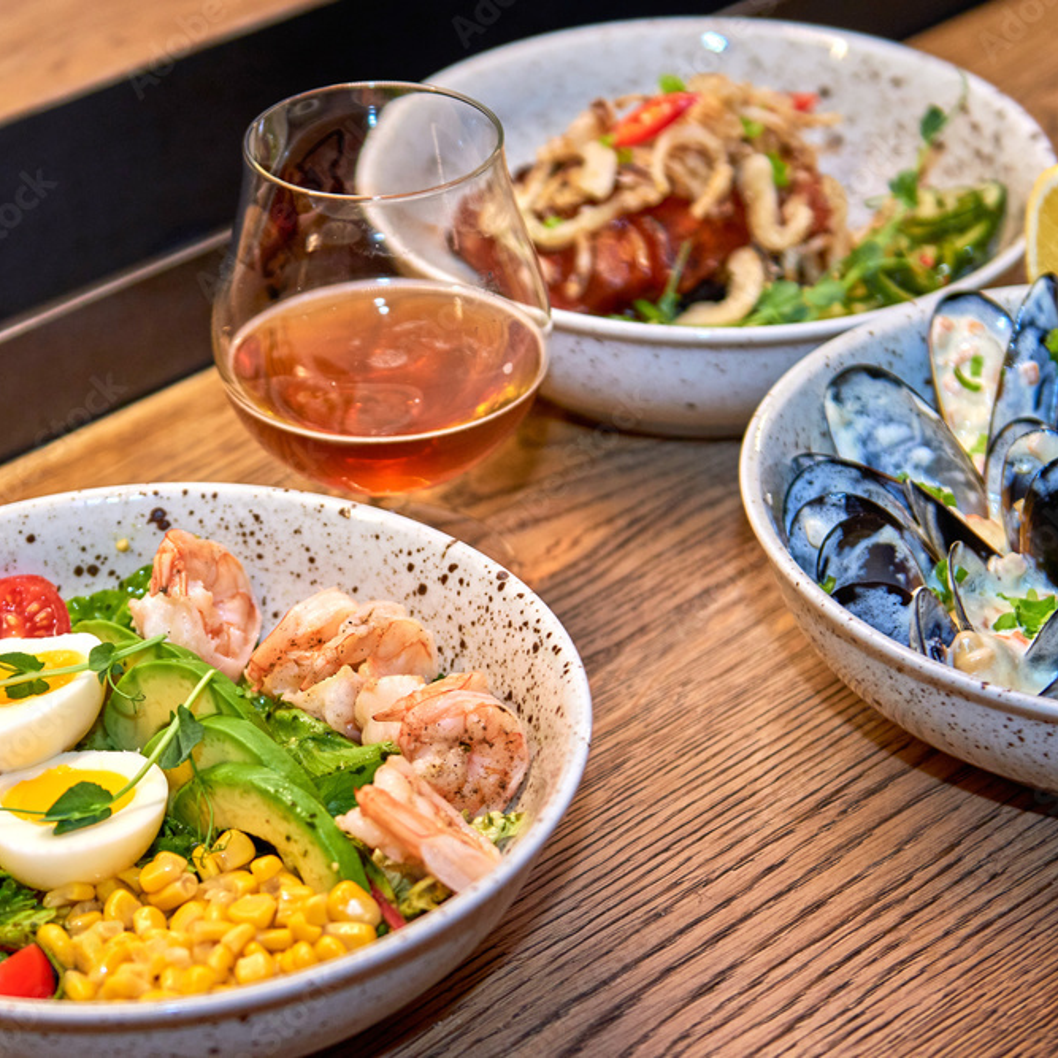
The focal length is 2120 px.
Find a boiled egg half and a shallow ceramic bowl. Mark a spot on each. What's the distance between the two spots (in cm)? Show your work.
Boiled egg half: at (73, 846), depth ≈ 48.1 cm
Shallow ceramic bowl: at (860, 162), depth ≈ 77.9 cm
Gap in the image plane ≈ 32.2 cm
Depth gap = 77.9 - 48.1 = 29.8 cm
Distance = sqrt(gap in the image plane^2 + depth gap^2) = sqrt(32.2^2 + 29.8^2) = 43.9 cm
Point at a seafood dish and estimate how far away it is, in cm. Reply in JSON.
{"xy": [151, 789], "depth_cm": 49.5}
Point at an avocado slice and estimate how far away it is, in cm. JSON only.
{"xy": [272, 820], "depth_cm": 48.6}
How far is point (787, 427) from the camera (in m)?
0.59
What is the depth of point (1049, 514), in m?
0.56
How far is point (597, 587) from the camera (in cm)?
62.2
